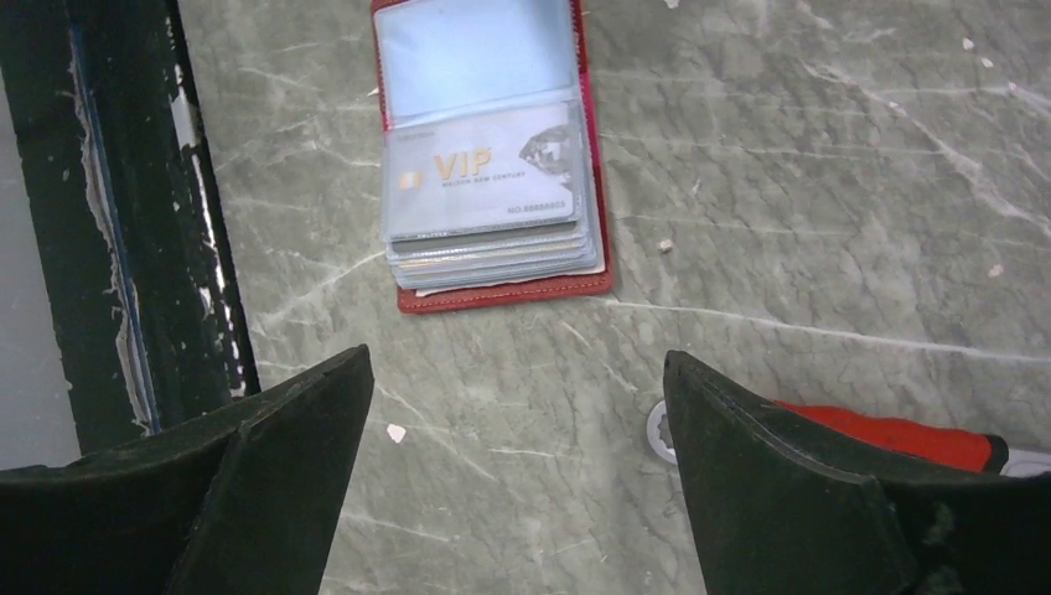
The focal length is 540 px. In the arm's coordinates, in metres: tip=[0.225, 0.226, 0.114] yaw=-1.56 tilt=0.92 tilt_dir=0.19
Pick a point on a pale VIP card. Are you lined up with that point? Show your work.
Pale VIP card: at (480, 170)
Spot straight below the gripper: (573, 341)
Offset right in the picture ≈ -0.038 m
Offset up in the picture ≈ 0.076 m
Picture right, in the arm's axes = (cos(yaw), sin(yaw)) = (cos(-1.56), sin(-1.56)) = (0.011, -1.000)
Picture up, in the arm's axes = (-sin(yaw), cos(yaw)) = (1.000, 0.011)
Move = offset right * picture right + offset up * picture up = -0.038 * (0.011, -1.000) + 0.076 * (1.000, 0.011) = (0.076, 0.039) m
Goal = tip + move = (0.225, 0.226) + (0.076, 0.039) = (0.301, 0.265) m
Length of the move = sqrt(0.076^2 + 0.039^2) = 0.085 m
Lined up (within 0.02 m)? 0.085 >= 0.02, so no
